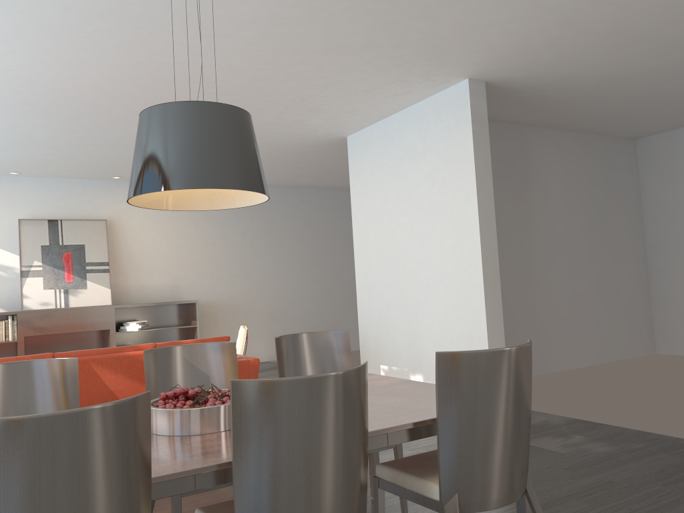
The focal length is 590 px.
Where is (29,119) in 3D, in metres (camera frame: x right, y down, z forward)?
(-3.24, -1.36, 6.14)

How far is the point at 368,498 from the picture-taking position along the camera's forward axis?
3399 mm

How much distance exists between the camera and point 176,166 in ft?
7.10

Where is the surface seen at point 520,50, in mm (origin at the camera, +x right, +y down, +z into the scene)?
(1521, -1716, 5060)

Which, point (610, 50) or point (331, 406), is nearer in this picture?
point (331, 406)

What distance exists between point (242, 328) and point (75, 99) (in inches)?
115

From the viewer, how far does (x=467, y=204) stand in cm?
572

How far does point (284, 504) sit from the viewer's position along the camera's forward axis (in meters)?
1.70

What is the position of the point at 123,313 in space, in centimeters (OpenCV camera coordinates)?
(-339, 97, 920)

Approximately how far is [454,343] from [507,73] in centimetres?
266

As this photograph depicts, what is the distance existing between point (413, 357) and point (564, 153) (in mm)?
3594

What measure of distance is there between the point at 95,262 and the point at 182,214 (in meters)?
1.63

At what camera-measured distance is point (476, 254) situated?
563cm

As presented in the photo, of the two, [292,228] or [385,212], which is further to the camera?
[292,228]

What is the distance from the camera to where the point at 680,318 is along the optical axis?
8.25 m

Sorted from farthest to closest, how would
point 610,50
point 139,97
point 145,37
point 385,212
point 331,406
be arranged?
point 385,212
point 139,97
point 610,50
point 145,37
point 331,406

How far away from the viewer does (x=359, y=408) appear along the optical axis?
183 cm

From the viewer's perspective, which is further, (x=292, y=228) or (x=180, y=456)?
(x=292, y=228)

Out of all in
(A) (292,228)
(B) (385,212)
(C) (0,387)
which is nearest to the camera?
(C) (0,387)

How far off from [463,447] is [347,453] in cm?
52

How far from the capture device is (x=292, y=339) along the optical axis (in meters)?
3.41

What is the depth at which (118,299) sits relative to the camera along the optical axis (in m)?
9.32

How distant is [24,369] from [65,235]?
673 cm
